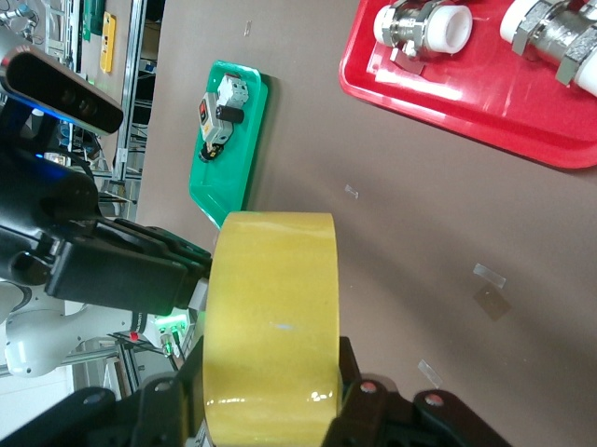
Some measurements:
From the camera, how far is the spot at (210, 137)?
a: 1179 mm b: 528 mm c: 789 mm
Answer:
c: 789 mm
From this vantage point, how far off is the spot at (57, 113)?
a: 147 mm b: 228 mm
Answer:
b: 228 mm
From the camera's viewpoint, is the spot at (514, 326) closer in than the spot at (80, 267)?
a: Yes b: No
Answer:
b: No
